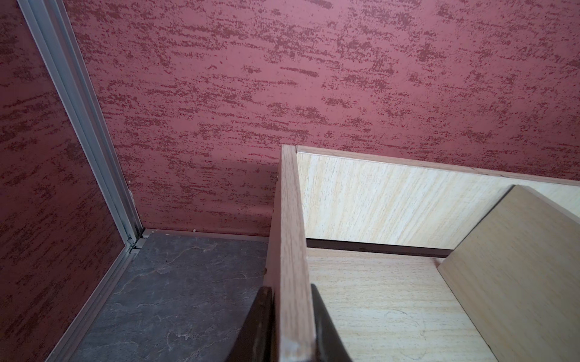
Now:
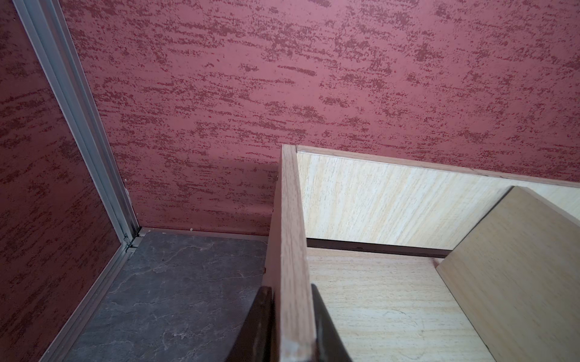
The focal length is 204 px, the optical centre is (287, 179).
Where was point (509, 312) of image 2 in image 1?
[515, 312]
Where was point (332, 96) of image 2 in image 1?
[334, 97]
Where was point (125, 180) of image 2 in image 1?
[129, 182]
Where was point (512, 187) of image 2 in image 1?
[513, 186]
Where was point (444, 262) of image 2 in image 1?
[445, 262]
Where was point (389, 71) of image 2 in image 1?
[391, 71]
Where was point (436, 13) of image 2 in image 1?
[438, 13]
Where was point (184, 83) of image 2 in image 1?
[187, 85]
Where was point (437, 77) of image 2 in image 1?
[439, 77]
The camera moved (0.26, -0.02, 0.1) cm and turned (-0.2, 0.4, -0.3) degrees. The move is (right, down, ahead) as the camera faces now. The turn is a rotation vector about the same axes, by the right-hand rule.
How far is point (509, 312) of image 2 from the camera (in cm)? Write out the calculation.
Same point in image 1: (515, 312)
Lens distortion: small, but non-square pixels can throw off triangulation
Estimated depth ≈ 15.8 cm
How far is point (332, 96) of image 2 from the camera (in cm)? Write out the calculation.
Same point in image 1: (334, 97)
Lens distortion: small
With the camera's turn undone = (334, 97) rotated by (0.2, -0.4, 0.3) degrees = (333, 97)
Parallax in x = 333 - 332 = 1 px, too small to triangulate
Estimated depth ≈ 36.6 cm
